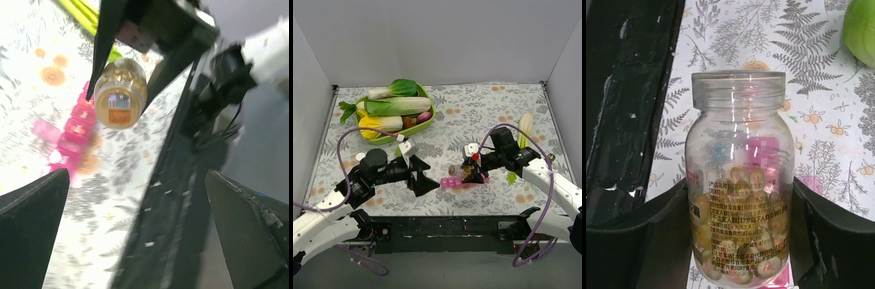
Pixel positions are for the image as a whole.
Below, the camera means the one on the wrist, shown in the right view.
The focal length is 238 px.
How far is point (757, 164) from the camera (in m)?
0.09
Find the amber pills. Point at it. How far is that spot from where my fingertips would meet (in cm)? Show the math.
Where the fingertips would meet: pixel (741, 177), depth ≈ 14.9 cm
Amber pills: pixel (744, 241), depth ≈ 9.7 cm
Forward = object depth - fingertip depth = 9.7 - 14.9 = -5.2 cm
Right of the fingertips ≈ 0.1 cm
Down from the fingertips ≈ 2.0 cm
Straight-line distance = sqrt(forward^2 + right^2 + down^2) = sqrt((-5.2)^2 + 0.1^2 + 2.0^2) = 5.6 cm
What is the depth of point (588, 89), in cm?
30.6
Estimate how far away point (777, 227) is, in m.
0.10
